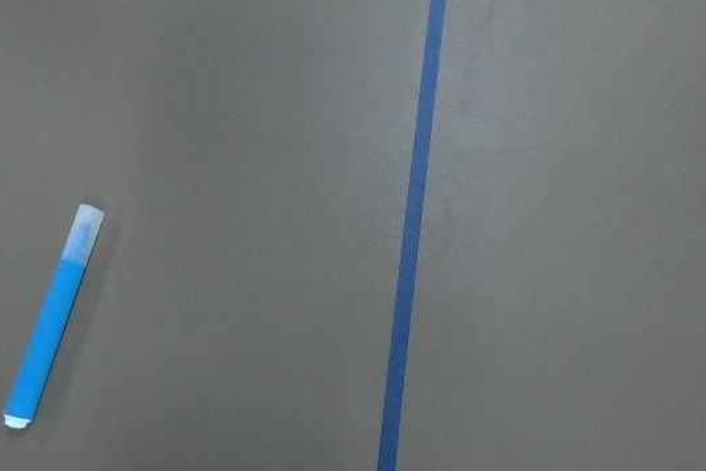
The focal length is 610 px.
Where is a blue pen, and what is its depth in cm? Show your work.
Pixel: (29, 383)
Endpoints: (14, 427), (92, 206)
Span in pixels = √((92 - 14)² + (427 - 206)²) = 234 px
Real span ≈ 13.3 cm
Depth = focal length · real span / span in pixels = 610 · 13.3 / 234 = 34.7 cm
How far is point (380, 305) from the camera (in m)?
0.360
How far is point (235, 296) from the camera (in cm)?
36.4
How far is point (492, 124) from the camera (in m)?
0.384
